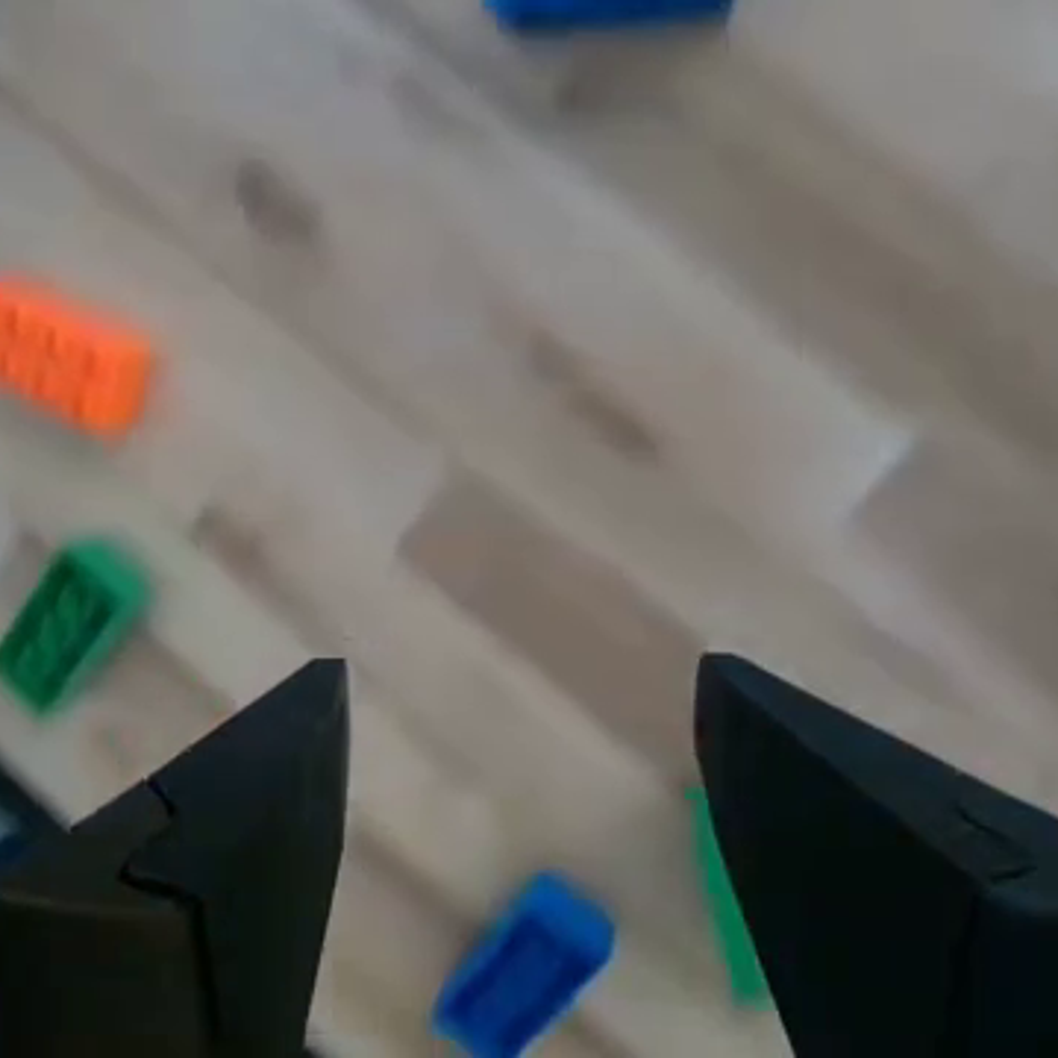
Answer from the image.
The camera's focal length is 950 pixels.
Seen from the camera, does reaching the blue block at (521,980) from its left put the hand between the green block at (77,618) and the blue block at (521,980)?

yes

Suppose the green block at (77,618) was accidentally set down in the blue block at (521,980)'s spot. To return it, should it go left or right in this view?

left

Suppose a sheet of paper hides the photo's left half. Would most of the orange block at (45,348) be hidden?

yes

